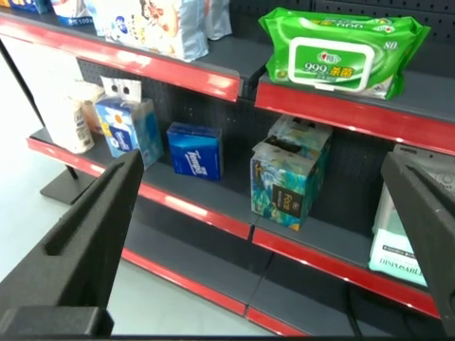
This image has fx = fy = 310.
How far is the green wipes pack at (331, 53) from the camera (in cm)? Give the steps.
True size ≈ 19.1 cm
Opposite edges: (273, 49), (410, 59)
Apparent size = √((410 − 273)² + (59 − 49)²) = 137 px
Distance = focal length × true size / apparent size = 310 × 19.1 / 137 = 43.2 cm
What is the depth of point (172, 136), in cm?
87.4
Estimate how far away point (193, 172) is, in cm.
95.7
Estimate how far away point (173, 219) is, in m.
1.349
